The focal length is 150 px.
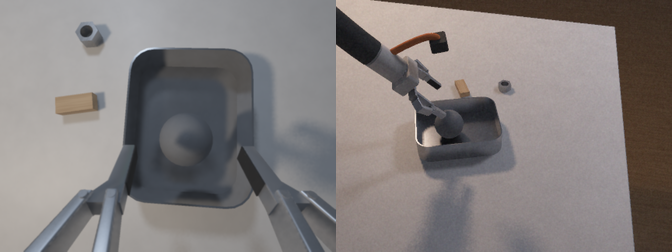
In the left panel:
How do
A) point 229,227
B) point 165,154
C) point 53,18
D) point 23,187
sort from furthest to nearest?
point 53,18 > point 23,187 > point 229,227 > point 165,154

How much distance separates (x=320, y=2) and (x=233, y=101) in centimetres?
21.5

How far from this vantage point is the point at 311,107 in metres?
0.227

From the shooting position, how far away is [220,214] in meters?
0.217

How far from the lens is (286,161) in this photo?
0.723 ft

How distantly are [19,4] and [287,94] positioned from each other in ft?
1.563

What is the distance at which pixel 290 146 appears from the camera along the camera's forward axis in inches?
8.75

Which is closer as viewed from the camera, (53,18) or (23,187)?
(23,187)

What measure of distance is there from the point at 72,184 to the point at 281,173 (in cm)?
30.7

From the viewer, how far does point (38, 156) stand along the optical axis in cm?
24.1

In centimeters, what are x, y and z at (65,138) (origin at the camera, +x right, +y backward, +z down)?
(-16.1, -24.2, 2.0)

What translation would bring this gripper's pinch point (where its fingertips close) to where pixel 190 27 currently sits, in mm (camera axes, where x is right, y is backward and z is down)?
(21, -127, -183)

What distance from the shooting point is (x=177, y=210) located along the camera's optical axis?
0.725ft

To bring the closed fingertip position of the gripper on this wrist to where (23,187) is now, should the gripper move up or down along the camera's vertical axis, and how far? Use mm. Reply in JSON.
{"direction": "down", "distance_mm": 75}

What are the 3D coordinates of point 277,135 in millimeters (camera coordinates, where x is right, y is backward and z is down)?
(160, -225, 13)

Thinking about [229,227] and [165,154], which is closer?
[165,154]

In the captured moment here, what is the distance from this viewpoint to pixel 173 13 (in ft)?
0.840

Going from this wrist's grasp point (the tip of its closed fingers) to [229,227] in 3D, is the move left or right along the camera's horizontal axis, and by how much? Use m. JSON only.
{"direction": "right", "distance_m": 0.069}

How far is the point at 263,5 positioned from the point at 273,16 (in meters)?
0.024

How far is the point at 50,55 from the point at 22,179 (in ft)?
0.673

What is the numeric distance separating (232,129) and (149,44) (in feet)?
0.617

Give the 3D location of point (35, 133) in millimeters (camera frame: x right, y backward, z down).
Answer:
(-210, -245, 13)

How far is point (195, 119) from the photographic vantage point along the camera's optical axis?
0.175 m

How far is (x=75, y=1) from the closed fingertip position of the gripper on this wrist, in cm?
33.1

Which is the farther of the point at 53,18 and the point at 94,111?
the point at 53,18

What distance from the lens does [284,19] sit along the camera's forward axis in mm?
244

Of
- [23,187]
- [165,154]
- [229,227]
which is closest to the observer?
[165,154]
